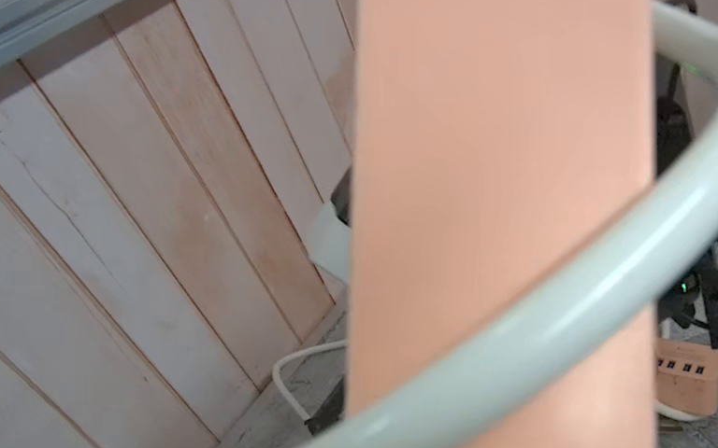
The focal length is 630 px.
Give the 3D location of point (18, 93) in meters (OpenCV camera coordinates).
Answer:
(-0.235, -0.084, 0.528)

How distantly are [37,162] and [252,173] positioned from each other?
7.51 inches

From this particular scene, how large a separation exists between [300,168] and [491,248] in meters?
0.67

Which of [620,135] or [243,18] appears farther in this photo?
[243,18]

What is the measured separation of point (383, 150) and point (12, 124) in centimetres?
52.6

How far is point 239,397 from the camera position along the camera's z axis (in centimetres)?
67.5

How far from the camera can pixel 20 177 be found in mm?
531

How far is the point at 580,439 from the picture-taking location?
2.09 inches

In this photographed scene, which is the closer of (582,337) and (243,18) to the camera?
(582,337)

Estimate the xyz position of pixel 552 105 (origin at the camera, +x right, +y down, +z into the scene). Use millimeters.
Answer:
(19, -11, 59)

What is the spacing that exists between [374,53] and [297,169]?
2.150 ft

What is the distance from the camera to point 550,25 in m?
0.06

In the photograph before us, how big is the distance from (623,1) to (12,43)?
48.7cm

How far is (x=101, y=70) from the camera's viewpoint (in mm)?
572

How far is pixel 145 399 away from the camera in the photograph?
60.3 centimetres

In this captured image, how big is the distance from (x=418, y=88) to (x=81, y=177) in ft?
1.79

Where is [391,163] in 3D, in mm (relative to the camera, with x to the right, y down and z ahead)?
(4, -5, 62)

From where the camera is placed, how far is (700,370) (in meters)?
0.43

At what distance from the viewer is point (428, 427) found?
5.3 cm

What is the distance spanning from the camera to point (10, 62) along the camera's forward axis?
20.70 inches
